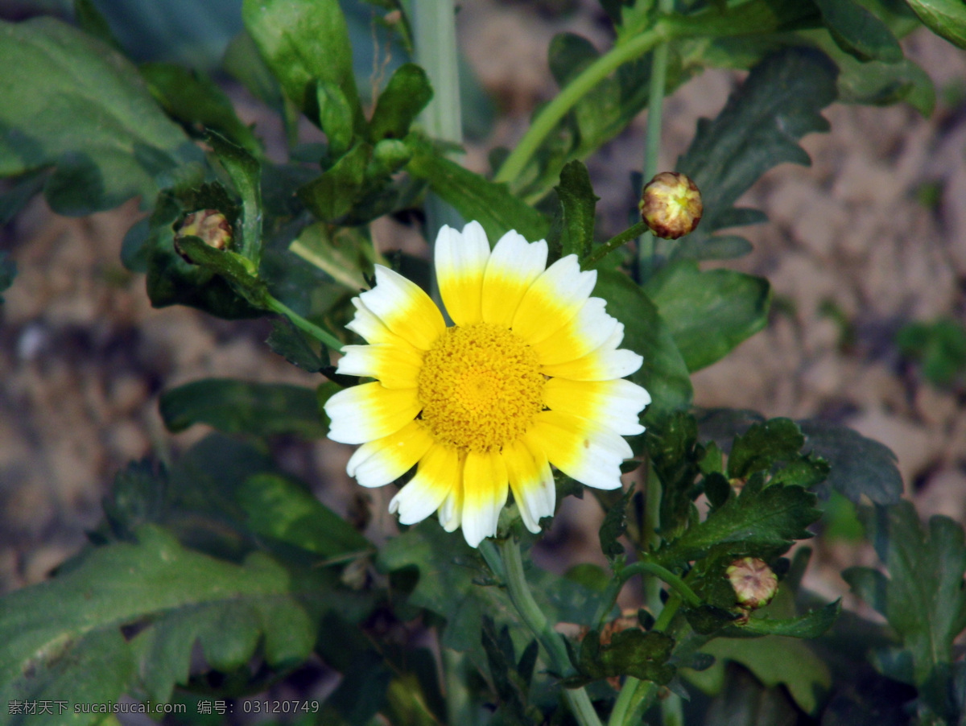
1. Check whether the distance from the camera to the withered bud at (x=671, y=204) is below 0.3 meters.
Yes.
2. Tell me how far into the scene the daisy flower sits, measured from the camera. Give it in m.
Seen from the camera, the daisy flower lies at a depth of 0.20 meters.
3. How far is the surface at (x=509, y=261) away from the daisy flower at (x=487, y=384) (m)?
The surface at (x=509, y=261) and the daisy flower at (x=487, y=384) sit about 0.02 meters from each other.
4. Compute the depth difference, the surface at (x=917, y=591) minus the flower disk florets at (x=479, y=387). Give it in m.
Depth-wise, the surface at (x=917, y=591) exceeds the flower disk florets at (x=479, y=387) by 0.06 meters.
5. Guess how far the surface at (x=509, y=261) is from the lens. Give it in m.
The surface at (x=509, y=261) appears at a camera distance of 0.21 meters.
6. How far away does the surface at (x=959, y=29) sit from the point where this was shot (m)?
The scene depth at the surface at (x=959, y=29) is 0.22 meters.
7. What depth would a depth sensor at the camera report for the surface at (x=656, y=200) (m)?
Measured from the camera, the surface at (x=656, y=200) is 0.20 meters away.
